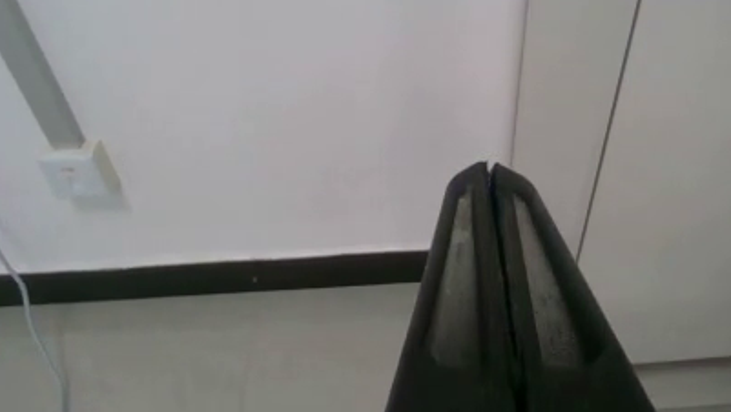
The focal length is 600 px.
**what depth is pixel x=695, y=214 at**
Around 480 millimetres.

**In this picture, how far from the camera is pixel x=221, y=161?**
It's about 747 millimetres away.

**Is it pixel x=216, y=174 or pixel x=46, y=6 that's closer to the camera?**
Pretty sure it's pixel x=46, y=6.

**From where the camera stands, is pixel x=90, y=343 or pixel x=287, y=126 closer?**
Pixel x=287, y=126 is the nearer one.

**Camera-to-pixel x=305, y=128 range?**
Roughly 717 millimetres.

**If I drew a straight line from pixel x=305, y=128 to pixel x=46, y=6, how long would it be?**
Just about 281 millimetres.

